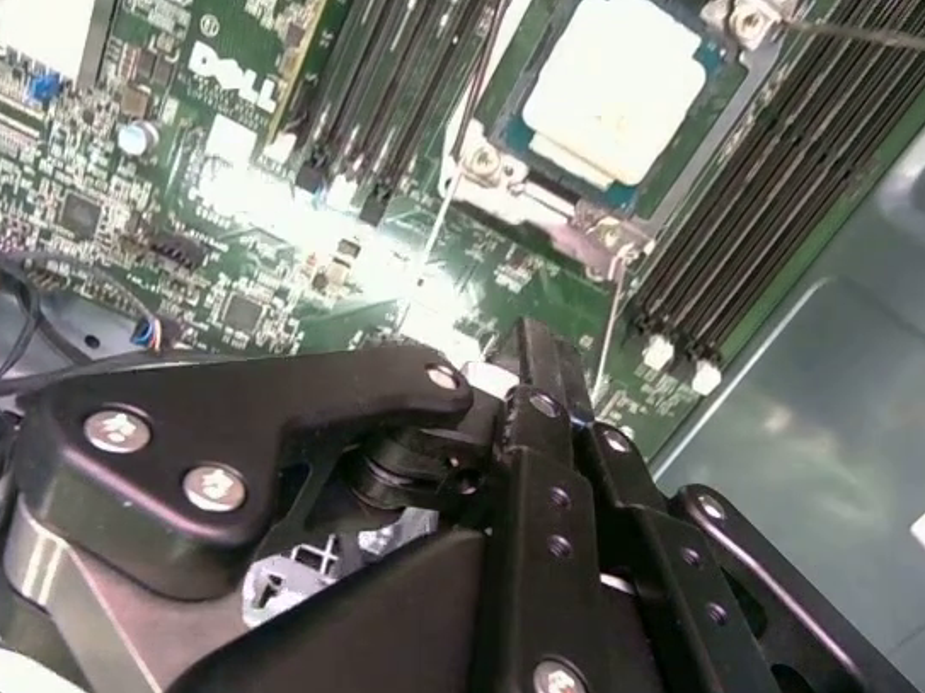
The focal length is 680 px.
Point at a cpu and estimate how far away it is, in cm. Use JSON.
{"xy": [615, 99], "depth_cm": 19.7}
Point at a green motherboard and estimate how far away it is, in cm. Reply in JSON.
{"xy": [235, 249], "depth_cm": 22.6}
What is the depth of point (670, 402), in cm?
25.8
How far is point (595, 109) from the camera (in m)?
0.199
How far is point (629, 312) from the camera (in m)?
0.239
